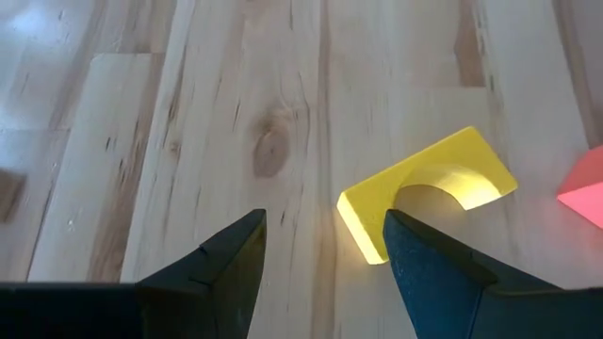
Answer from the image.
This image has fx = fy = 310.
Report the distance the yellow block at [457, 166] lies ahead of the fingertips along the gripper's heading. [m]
Ignoring sideways offset, the yellow block at [457, 166] is ahead of the fingertips along the gripper's axis by 0.021 m.
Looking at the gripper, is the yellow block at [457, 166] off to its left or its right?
Relative to the end effector, the yellow block at [457, 166] falls on the right.
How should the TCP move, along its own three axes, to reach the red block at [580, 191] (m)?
In the tool frame, the red block at [580, 191] is offset from the fingertips by 0.104 m to the right, 0.005 m up and 0.018 m forward.
